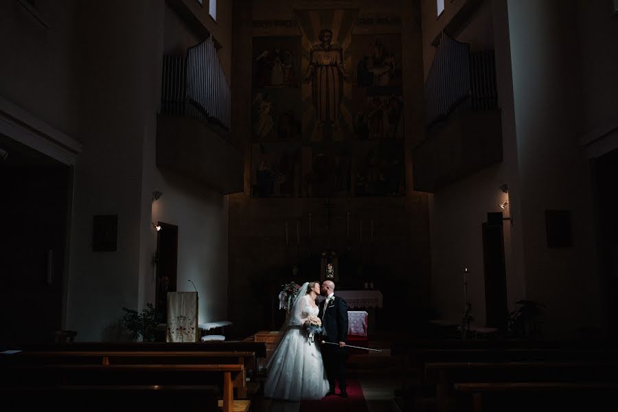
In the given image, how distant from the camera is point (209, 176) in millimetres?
11891

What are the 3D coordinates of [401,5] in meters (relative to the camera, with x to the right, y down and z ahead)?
(2.56, -5.56, 15.46)

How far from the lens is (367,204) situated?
14.8 metres

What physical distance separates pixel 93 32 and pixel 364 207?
7749 millimetres

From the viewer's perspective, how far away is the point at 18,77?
8344mm

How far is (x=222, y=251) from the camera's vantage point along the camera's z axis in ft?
47.2

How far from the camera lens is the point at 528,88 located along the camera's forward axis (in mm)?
9680

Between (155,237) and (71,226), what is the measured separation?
1.46 meters

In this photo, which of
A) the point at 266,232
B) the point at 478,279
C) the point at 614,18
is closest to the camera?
the point at 614,18

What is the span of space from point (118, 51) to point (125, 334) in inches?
202

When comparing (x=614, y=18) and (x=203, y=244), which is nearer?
(x=614, y=18)

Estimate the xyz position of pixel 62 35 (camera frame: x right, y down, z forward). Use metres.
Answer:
(-4.31, -2.98, 9.75)

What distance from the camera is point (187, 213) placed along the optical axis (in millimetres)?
12109

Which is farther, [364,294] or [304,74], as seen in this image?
[304,74]

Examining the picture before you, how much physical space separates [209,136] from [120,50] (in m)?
2.34

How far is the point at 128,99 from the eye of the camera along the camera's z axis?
10.2m

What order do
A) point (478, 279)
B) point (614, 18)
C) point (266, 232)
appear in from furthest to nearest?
point (266, 232) → point (478, 279) → point (614, 18)

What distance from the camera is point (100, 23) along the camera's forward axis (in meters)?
10.4

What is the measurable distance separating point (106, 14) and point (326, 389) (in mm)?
7770

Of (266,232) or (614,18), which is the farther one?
(266,232)

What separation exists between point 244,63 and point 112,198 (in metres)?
6.86

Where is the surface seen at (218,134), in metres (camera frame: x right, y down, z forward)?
(-1.95, -1.52, 11.94)

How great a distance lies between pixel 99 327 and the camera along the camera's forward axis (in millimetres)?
9633
